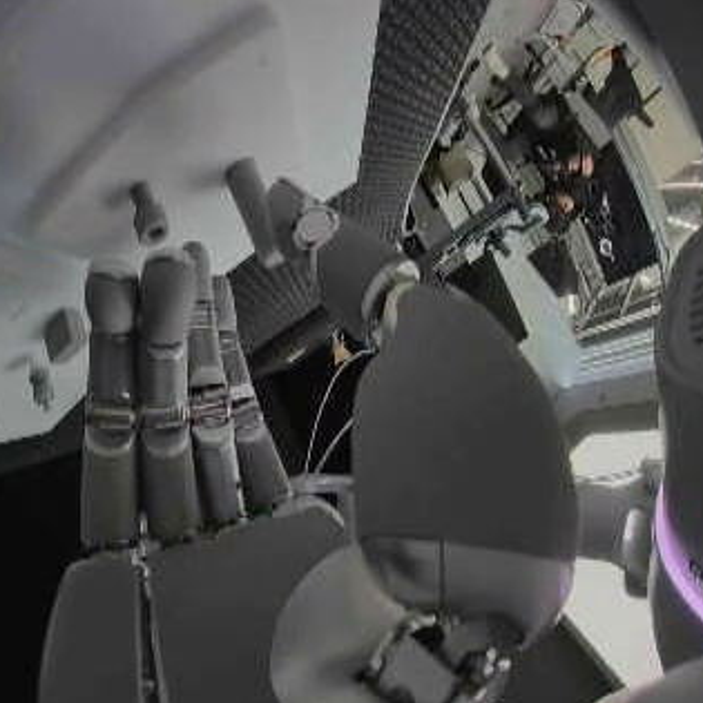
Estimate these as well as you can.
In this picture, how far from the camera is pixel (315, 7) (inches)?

Roughly 3.2 in

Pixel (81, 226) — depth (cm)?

Roughly 8.4 cm

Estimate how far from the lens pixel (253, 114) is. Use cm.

Roughly 10.8 cm

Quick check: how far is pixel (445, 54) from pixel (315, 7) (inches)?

Roughly 4.5 in

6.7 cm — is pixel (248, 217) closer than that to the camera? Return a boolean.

False

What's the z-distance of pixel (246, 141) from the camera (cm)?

Roughly 11.9 cm

